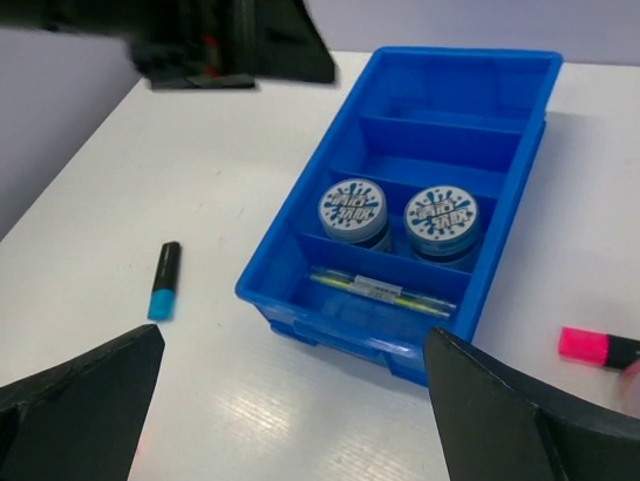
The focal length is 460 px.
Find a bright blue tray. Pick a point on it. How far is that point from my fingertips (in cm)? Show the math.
Where the fingertips would meet: at (289, 337), depth ≈ 14.9 cm
Bright blue tray: at (406, 147), depth ≈ 52.0 cm
Forward = object depth - fingertip depth = 52.0 - 14.9 = 37.1 cm
Right of the fingertips ≈ 11.7 cm
Down from the fingertips ≈ -16.7 cm
Distance = sqrt(forward^2 + right^2 + down^2) = sqrt(37.1^2 + 11.7^2 + (-16.7)^2) = 42.3 cm
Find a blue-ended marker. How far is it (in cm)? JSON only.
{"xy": [169, 266], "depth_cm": 54.3}
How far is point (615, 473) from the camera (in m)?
0.056
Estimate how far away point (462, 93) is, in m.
0.521
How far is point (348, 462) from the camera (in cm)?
38.5
